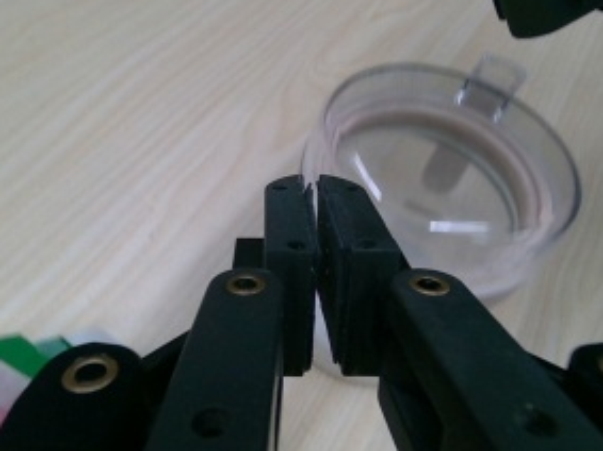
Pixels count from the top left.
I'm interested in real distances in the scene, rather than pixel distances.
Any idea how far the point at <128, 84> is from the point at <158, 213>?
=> 10.4 cm
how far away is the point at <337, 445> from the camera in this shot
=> 18.6 cm
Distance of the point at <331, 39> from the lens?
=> 33.7 cm
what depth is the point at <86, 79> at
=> 28.4 cm
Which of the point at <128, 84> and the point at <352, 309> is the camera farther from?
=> The point at <128, 84>
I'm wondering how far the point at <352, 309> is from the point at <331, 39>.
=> 29.7 cm
